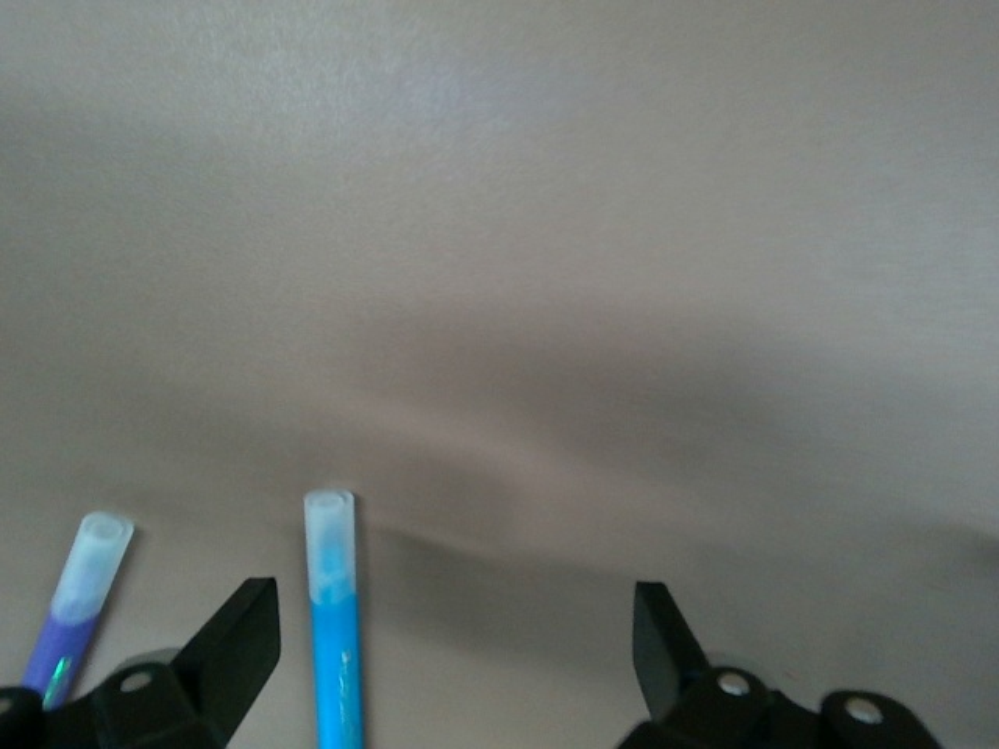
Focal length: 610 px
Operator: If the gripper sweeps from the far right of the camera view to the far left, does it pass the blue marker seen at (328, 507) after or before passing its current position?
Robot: after
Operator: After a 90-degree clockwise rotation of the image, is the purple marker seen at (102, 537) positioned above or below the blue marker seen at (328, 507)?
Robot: above
